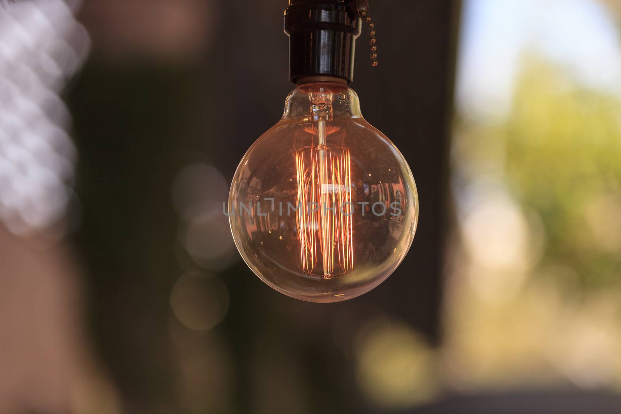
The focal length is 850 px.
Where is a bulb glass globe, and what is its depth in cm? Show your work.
Pixel: (323, 199)
Edges: (321, 84), (323, 302)
Size in pixels = √((323 - 321)² + (302 - 84)²) = 218 px
Physical size ≈ 10.9 cm
Distance from the camera = focal length · physical size / size in pixels = 850 · 10.9 / 218 = 42.5 cm
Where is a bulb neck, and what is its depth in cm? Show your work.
Pixel: (321, 102)
Edges: (284, 104), (359, 100)
Size in pixels = √((359 - 284)² + (104 - 100)²) = 75 px
Physical size ≈ 3.9 cm
Distance from the camera = focal length · physical size / size in pixels = 850 · 3.9 / 75 = 44.2 cm
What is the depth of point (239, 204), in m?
0.424
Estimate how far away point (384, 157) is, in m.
0.422
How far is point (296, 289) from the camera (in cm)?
42.7
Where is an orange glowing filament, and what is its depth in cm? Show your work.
Pixel: (324, 209)
Edges: (321, 122), (328, 277)
Size in pixels = √((328 - 321)² + (277 - 122)²) = 155 px
Physical size ≈ 7.7 cm
Distance from the camera = focal length · physical size / size in pixels = 850 · 7.7 / 155 = 42.2 cm
